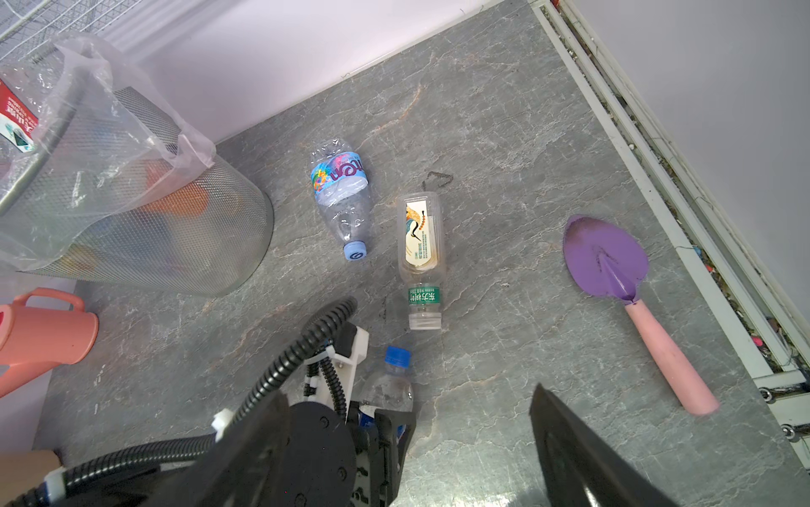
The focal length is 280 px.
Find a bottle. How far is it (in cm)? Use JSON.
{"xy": [338, 178], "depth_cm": 43.6}
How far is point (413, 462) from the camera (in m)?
0.33
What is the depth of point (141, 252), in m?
0.35
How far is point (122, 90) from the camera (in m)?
0.29
